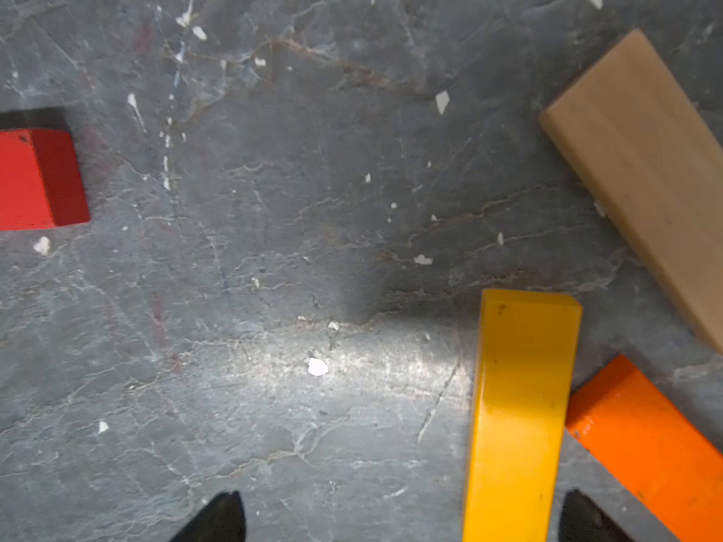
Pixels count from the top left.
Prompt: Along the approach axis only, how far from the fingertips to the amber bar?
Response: ~3.8 centimeters.

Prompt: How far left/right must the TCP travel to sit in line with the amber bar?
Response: Right: 3.5 centimeters.

